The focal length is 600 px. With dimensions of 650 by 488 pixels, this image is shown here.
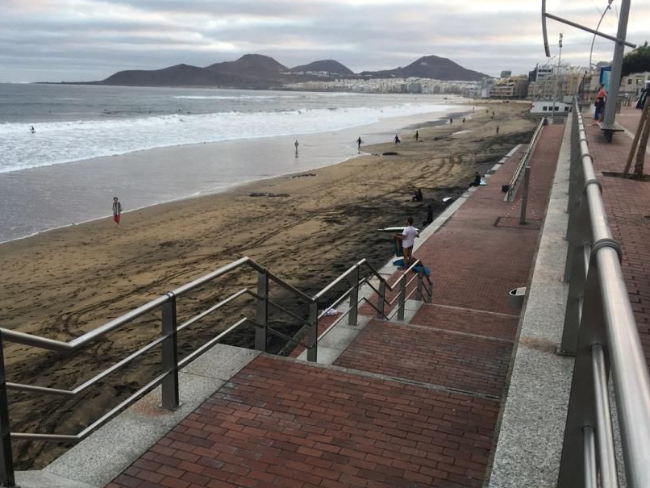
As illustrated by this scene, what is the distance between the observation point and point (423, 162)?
3729 cm

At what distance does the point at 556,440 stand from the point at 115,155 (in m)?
40.4

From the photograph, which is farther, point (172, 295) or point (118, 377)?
point (118, 377)

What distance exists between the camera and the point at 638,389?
1.19m

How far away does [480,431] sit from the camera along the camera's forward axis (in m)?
4.12

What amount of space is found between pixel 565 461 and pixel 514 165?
97.9ft

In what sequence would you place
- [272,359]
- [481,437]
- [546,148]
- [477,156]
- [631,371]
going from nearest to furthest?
[631,371] < [481,437] < [272,359] < [546,148] < [477,156]

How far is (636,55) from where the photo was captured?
64240 millimetres

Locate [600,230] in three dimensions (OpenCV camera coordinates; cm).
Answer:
(130, -6, 282)

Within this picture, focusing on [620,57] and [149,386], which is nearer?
[149,386]

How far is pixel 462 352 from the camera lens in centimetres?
687

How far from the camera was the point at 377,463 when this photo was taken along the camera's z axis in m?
3.70

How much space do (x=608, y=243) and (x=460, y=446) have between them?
2133 millimetres

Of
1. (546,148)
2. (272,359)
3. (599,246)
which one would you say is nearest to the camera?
(599,246)

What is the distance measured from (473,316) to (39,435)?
7232 mm

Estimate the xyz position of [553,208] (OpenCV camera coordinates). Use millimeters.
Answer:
(3923, -608, 10278)

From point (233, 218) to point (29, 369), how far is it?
12717 mm

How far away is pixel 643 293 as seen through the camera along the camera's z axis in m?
4.88

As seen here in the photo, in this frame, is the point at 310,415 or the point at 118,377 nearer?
the point at 310,415

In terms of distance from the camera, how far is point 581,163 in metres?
6.89

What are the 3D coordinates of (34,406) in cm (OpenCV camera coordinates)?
(-386, 216, 787)

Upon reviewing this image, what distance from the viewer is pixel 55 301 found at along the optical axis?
13.3 metres

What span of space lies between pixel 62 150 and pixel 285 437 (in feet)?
142
